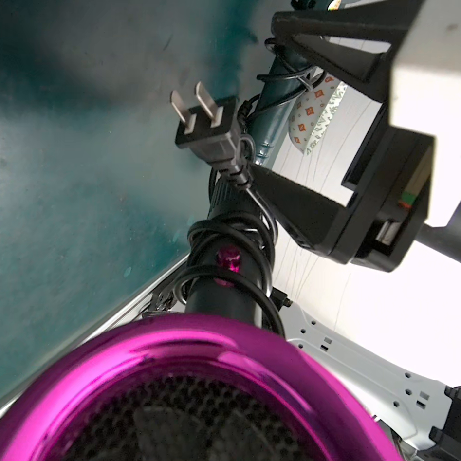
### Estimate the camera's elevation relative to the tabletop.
12.9 cm

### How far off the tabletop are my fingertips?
12.9 cm

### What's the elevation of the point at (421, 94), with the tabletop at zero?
13.2 cm

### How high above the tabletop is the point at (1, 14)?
0.0 cm

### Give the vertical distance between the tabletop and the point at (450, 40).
13.0 cm

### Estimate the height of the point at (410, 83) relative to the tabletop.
12.8 cm

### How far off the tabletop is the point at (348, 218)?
13.6 cm

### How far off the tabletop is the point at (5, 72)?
0.0 cm

